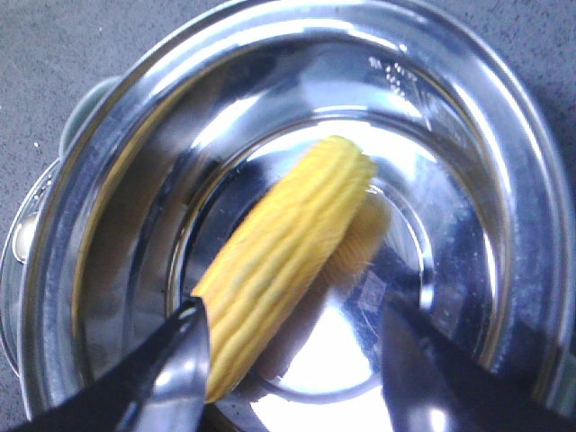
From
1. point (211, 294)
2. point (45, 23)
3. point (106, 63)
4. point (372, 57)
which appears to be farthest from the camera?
point (45, 23)

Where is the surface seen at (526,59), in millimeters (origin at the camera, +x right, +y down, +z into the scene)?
(148, -92, 279)

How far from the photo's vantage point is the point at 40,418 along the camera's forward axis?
6.6cm

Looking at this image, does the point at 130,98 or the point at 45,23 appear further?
the point at 45,23

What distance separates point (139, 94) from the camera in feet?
0.74

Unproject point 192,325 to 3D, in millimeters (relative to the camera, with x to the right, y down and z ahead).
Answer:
(-22, 26, 98)

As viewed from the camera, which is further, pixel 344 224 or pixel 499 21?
pixel 499 21

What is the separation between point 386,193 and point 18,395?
352mm

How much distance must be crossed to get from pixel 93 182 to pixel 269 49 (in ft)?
0.36

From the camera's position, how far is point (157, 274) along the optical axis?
0.852 ft

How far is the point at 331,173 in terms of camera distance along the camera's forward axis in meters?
0.22

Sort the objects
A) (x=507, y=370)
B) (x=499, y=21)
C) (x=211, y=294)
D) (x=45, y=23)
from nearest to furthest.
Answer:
(x=507, y=370), (x=211, y=294), (x=499, y=21), (x=45, y=23)

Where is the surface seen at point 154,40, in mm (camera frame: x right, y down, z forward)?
(-137, -166, 444)

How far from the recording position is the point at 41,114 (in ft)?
1.59

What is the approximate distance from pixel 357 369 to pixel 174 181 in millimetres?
144

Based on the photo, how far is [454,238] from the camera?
0.21m

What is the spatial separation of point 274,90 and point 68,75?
35.6 centimetres

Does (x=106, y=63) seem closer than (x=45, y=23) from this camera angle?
Yes

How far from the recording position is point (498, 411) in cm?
6.5

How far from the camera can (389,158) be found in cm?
22.8

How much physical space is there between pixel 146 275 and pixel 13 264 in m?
0.25

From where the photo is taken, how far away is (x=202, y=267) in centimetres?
26.4

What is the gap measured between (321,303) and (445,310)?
62mm
